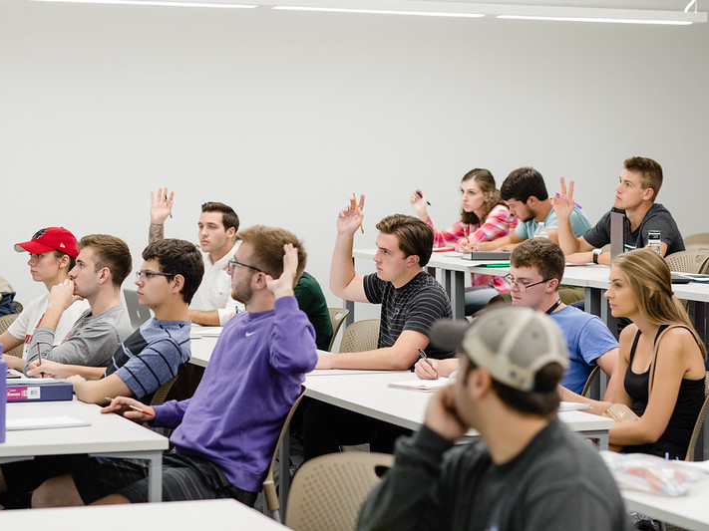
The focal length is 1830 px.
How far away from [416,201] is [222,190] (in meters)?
2.70

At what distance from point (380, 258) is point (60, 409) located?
191 cm

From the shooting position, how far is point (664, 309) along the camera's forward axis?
547 centimetres

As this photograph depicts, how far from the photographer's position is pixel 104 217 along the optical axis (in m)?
13.5

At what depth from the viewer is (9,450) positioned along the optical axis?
432 centimetres

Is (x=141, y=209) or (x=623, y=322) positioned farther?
(x=141, y=209)

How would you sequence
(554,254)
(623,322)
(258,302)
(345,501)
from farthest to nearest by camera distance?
(623,322) → (554,254) → (258,302) → (345,501)

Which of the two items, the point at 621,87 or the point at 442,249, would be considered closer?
the point at 442,249

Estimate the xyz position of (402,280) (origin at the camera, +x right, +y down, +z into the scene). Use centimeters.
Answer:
(18, 6, 686)

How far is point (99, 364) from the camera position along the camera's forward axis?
20.9 feet

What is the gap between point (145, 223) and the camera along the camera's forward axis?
45.0ft

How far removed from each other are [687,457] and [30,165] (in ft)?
28.8

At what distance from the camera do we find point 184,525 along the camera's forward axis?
3392 mm

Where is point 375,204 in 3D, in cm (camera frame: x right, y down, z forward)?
(17, -49, 1474)

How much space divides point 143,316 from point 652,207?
2813mm

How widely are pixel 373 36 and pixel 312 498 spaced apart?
10938mm

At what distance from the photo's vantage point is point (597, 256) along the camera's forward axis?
33.5 ft

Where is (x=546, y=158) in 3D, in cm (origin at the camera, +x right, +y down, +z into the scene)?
(164, -91, 1555)

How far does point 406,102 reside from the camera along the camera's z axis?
1483cm

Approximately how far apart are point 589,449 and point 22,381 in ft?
11.6

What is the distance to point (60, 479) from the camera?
5.24 meters

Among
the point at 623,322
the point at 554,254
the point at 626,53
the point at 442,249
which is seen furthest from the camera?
the point at 626,53

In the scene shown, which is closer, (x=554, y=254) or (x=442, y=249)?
(x=554, y=254)
